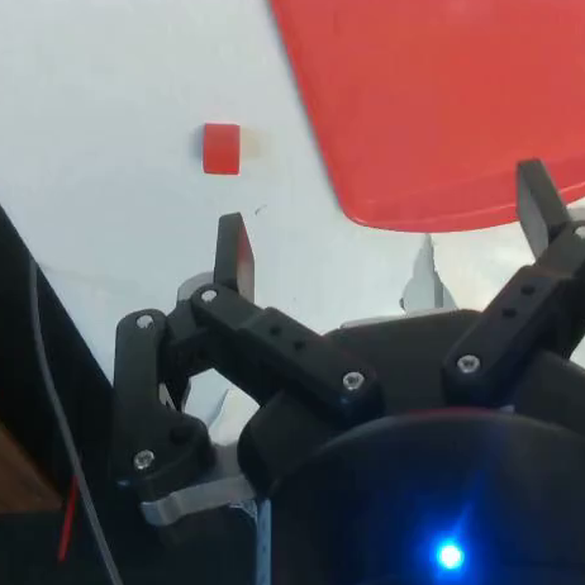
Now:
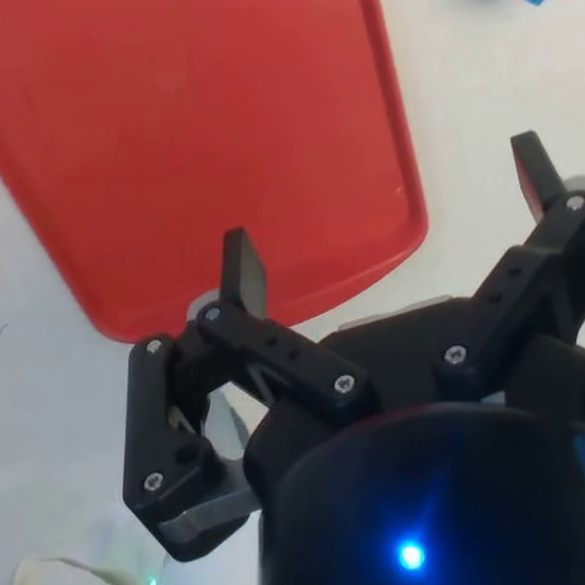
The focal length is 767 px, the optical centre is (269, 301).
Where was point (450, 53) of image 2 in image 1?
out of view
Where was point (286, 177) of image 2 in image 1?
[541, 93]
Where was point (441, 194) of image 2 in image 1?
out of view
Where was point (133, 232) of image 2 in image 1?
[393, 134]
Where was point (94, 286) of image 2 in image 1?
[347, 178]
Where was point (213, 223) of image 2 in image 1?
[464, 129]
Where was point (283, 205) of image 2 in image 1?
[531, 117]
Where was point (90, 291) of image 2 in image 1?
[344, 182]
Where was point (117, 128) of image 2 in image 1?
[404, 47]
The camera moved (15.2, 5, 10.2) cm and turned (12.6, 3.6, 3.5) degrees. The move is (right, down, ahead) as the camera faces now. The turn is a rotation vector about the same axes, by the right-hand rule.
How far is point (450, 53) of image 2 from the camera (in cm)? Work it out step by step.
Match in image 1: out of view, so can't triangulate
Depth: about 48.2 cm
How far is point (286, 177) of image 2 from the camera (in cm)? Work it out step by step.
Match in image 1: (541, 93)
Lens distortion: small
With the camera's turn undone = (541, 93) rotated by (-12.6, -3.6, -3.5) degrees = (472, 255)
Parallax in x = 472 - 286 = 186 px
Pixels from centre = 472 - 269 = 203 px
Depth = (focal length * move right - pixels from centre * move ahead) / parallax = (767 * 15.2 - 203 * 10.2) / 186 = (11658.4 - 2070.6) / 186 = 9587.8 / 186 = 51.5 cm
